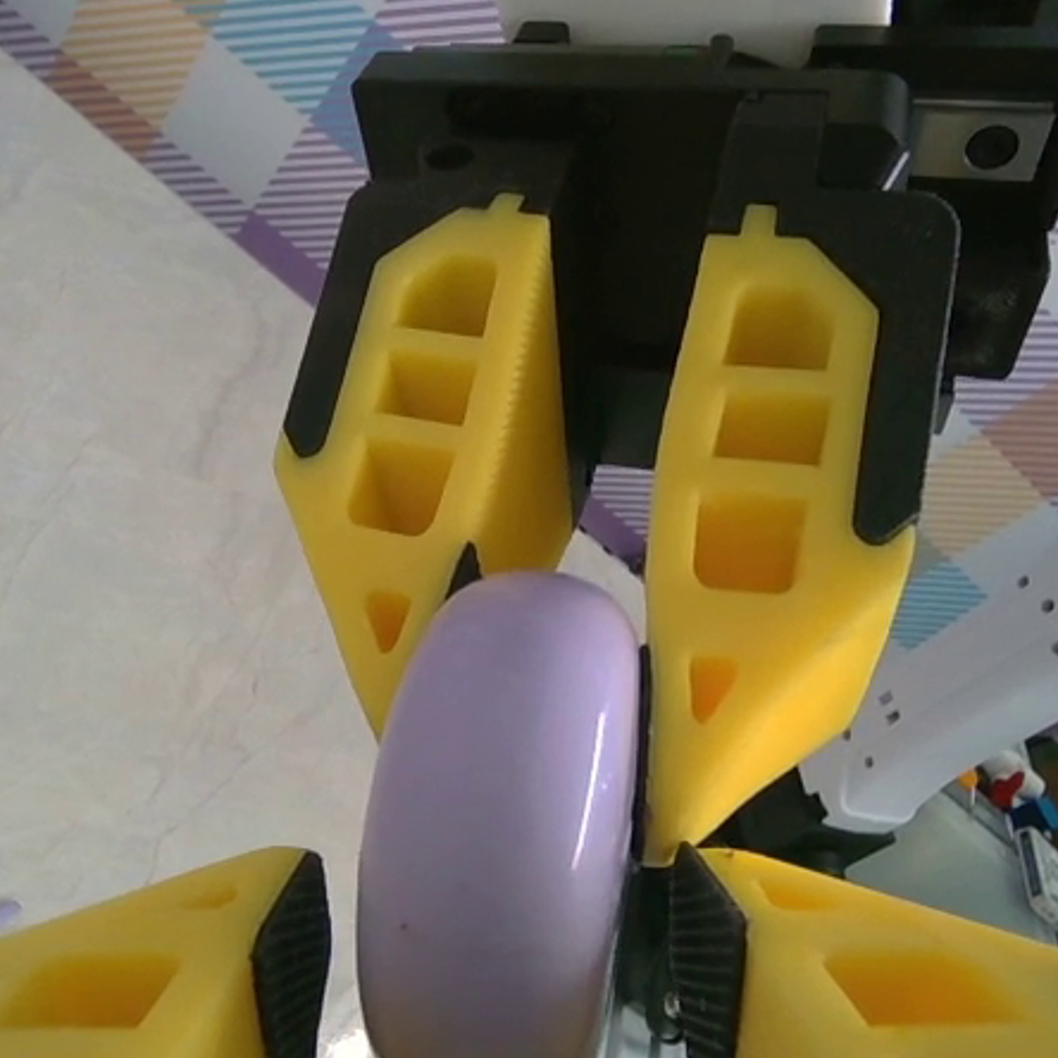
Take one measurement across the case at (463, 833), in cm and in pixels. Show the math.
Physical size ≈ 2.3 cm
Endpoints: (365, 819), (631, 859)
Size in the image = √((631 - 365)² + (859 - 819)²) = 269 px
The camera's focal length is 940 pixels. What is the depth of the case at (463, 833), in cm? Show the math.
Distance from the camera = focal length × physical size / size in the image = 940 × 2.3 / 269 = 8.0 cm
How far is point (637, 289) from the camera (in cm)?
13.7
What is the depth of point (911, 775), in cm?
45.6
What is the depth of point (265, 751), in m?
0.461
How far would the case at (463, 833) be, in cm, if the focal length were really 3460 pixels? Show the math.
Distance from the camera = focal length × physical size / size in the image = 3460 × 2.3 / 269 = 29.6 cm
